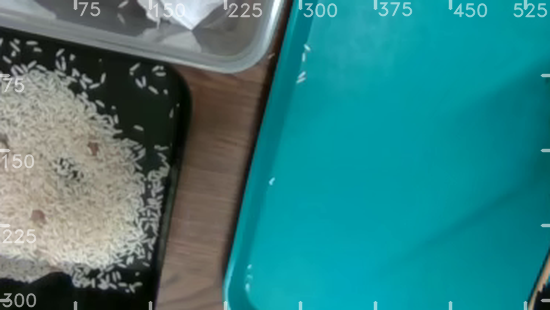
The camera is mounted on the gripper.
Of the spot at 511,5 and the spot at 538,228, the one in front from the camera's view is the spot at 511,5.
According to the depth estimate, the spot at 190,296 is 36.4 cm from the camera.
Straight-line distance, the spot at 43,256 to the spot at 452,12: 32.5 cm.
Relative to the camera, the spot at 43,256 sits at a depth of 34.0 cm.
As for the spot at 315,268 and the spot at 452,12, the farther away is the spot at 315,268.
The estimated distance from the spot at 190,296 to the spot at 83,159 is 12.7 cm.
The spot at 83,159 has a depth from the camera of 32.3 cm.
